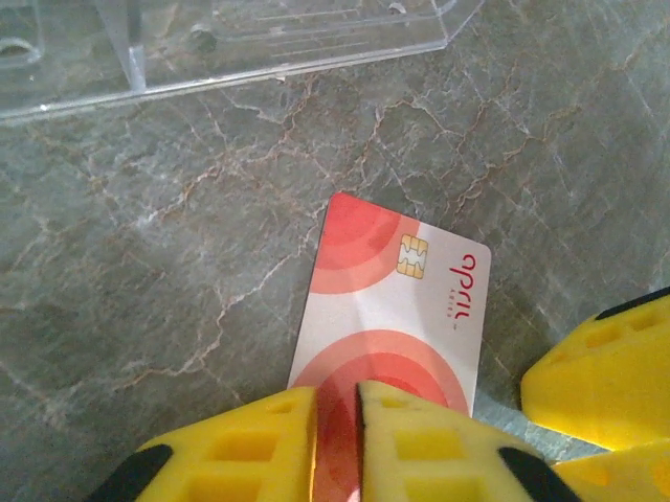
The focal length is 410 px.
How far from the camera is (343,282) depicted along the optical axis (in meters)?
0.106

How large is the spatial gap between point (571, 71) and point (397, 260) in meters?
0.120

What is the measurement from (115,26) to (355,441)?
110mm

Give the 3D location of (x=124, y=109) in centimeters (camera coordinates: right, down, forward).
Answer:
(-4.4, -3.1, 8.8)

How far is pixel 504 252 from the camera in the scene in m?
0.134

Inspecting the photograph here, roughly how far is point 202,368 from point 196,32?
0.253ft

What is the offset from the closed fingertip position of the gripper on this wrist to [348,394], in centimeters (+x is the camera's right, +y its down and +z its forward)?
(0.3, 0.1, 0.8)

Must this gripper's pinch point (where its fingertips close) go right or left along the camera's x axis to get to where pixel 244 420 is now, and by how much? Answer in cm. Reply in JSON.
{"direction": "left", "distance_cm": 1.6}

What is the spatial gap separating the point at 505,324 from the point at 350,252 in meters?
0.060

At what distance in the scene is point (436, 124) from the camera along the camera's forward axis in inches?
5.03

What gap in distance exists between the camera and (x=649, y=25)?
19.9 cm

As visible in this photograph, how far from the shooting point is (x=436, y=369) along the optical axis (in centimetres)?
11.5

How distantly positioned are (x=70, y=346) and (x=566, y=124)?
177 millimetres

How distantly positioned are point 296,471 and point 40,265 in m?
0.061

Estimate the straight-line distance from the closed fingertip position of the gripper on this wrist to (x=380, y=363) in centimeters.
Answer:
1.9

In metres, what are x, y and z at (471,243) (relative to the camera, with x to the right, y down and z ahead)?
(0.044, -0.003, 0.128)

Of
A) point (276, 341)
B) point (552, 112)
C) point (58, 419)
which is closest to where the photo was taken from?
point (58, 419)

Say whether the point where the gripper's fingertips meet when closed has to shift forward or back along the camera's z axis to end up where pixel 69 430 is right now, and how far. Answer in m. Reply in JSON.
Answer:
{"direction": "back", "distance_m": 0.017}

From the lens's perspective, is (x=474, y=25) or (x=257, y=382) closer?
(x=257, y=382)

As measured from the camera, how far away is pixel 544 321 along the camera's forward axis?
13.9cm

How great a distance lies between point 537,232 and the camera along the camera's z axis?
0.143 m

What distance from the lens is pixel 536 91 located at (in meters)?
0.153

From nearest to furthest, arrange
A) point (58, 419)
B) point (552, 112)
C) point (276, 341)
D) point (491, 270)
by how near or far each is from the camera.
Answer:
point (58, 419) → point (276, 341) → point (491, 270) → point (552, 112)

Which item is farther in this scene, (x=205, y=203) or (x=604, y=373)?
(x=604, y=373)

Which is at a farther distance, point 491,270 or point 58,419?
point 491,270

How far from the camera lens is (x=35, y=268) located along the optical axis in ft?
0.253

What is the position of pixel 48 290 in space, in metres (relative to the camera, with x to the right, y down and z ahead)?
(-0.054, 0.007, 0.078)
